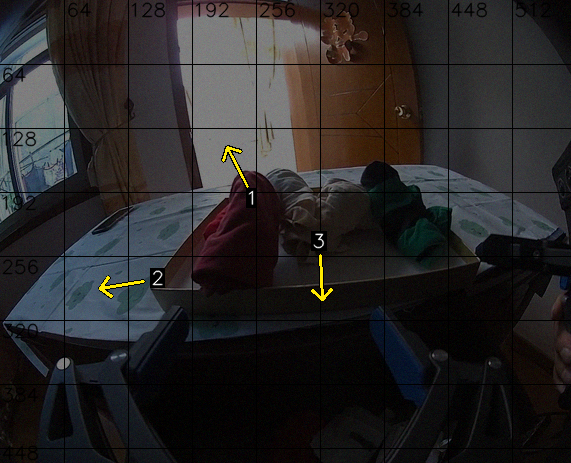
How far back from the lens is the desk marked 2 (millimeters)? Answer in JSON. {"value_mm": 225}
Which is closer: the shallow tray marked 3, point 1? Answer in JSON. {"value": "shallow tray marked 3"}
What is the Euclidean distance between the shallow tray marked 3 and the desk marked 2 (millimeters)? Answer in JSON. {"value_mm": 287}
